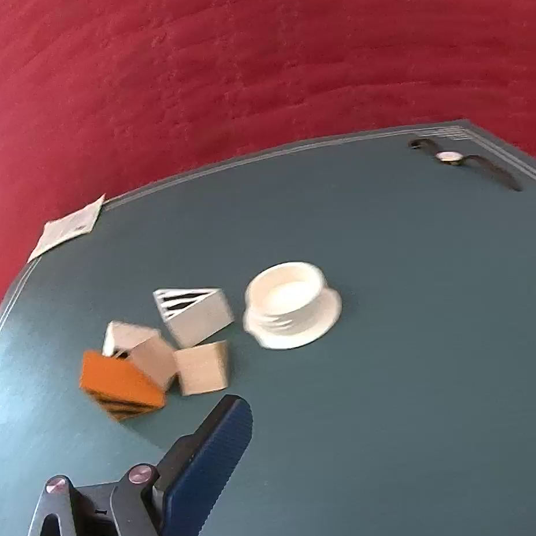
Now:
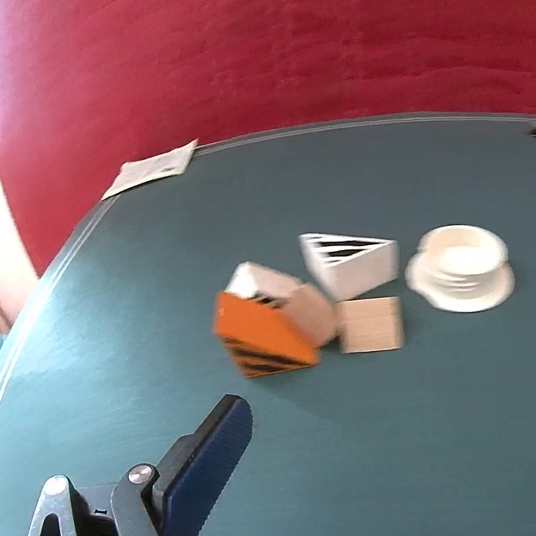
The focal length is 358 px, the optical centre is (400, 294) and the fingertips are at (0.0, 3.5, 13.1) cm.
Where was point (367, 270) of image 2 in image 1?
[201, 319]
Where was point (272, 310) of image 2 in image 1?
[126, 363]
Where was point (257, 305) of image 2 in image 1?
[115, 360]
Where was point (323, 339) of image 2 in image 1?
[165, 385]
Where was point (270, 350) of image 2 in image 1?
[123, 398]
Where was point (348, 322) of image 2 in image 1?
[182, 368]
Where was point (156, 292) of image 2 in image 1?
[64, 349]
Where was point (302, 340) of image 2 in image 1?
[150, 387]
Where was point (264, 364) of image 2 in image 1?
[124, 409]
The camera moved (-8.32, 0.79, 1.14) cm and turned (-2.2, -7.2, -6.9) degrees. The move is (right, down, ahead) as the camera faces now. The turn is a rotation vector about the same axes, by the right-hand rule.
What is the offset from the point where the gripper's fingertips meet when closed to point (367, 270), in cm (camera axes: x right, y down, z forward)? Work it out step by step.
In image 1: (201, 319)
Lens distortion: too large to triangulate
Depth by eye ≈ 21.2 cm
Right of the camera = (x − centre x) × depth / focal length = (367 − 400) × 21.2 / 358 = -2.0 cm
Down from the camera = (y − centre y) × depth / focal length = (270 − 294) × 21.2 / 358 = -1.4 cm
From the fingertips = (right, down, depth) − fingertips = (-2.0, -1.4, 21.2) − (0.0, 3.5, 13.1) = (-2.0, -4.9, 8.1) cm
Between the fingers? no
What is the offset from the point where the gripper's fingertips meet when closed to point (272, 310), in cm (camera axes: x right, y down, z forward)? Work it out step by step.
In image 1: (126, 363)
Lens distortion: too large to triangulate
Depth by eye ≈ 18.3 cm
Right of the camera ≈ -6.8 cm
Down from the camera ≈ 0.9 cm
From the fingertips = (right, down, depth) − fingertips = (-6.8, 0.9, 18.3) − (0.0, 3.5, 13.1) = (-6.8, -2.6, 5.2) cm
Between the fingers? no
